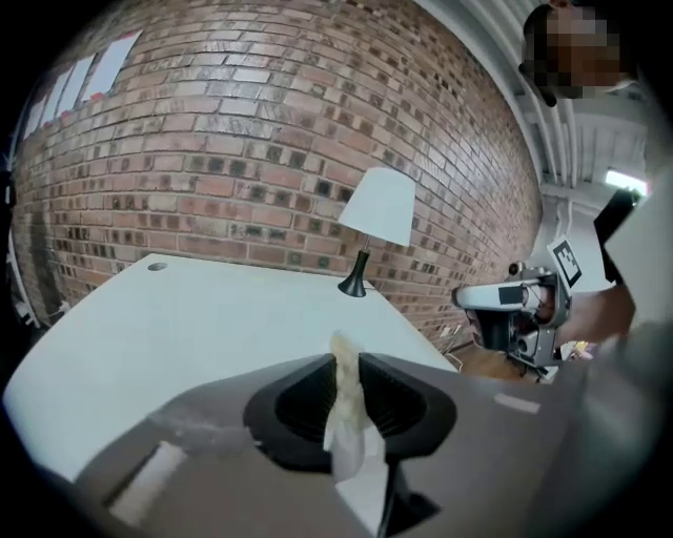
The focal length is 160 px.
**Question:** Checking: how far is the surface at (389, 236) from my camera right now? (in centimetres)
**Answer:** In this image, the depth of the surface at (389, 236) is roughly 36 cm.

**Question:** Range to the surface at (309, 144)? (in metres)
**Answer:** Looking through the camera, the surface at (309, 144) is about 0.39 m away.

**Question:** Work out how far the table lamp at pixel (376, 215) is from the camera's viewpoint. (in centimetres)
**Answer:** From the lens, the table lamp at pixel (376, 215) is about 36 cm away.

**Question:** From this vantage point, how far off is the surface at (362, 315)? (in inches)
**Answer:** The distance from the camera to the surface at (362, 315) is 16 in.

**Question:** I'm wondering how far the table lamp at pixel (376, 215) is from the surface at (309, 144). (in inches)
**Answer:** The 3D distance between the surface at (309, 144) and the table lamp at pixel (376, 215) comes to 12 in.

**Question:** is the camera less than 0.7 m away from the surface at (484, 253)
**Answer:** nope

